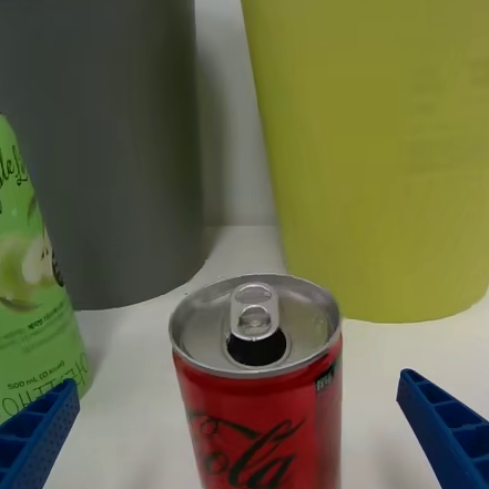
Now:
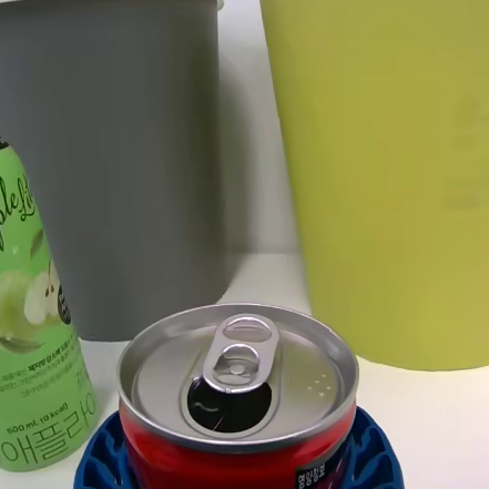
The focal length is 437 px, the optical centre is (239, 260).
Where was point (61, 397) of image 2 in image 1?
[58, 355]
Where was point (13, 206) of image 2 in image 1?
[10, 172]
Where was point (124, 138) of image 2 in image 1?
[107, 109]
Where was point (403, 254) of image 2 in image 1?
[372, 215]
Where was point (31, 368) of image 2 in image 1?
[30, 327]
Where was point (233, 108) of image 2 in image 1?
[208, 82]
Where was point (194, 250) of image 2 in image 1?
[175, 219]
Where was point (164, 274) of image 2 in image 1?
[147, 243]
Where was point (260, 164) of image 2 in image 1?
[235, 138]
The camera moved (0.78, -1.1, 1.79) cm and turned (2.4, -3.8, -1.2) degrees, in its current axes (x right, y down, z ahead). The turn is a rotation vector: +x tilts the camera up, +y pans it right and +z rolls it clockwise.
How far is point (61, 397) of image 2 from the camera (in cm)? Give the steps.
In image 1: (58, 355)
Lens distortion: small
Corrected for the turn = (58, 355) rotated by (-2.4, 3.8, 1.2) degrees = (87, 368)
Shift in y = 368 - 397 = -29 px
Pixels from centre = 368 - 260 = 108 px
Depth = (focal length * move down - pixels from centre * move ahead) / shift = (437 * (-1.1) - 108 * 1.79) / (-29) = (-480.7 - 193.32) / (-29) = -674.02 / (-29) = 23.2 cm
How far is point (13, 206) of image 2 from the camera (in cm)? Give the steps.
In image 1: (10, 172)
Lens distortion: small
Corrected for the turn = (10, 172) rotated by (-2.4, 3.8, 1.2) degrees = (49, 189)
Shift in x = 49 - 13 = 36 px
Pixels from centre = 49 - 239 = -190 px
Depth = (focal length * move right - pixels from centre * move ahead) / shift = (437 * 0.78 - (-190) * 1.79) / 36 = (340.86 - (-340.1)) / 36 = 680.96 / 36 = 18.9 cm
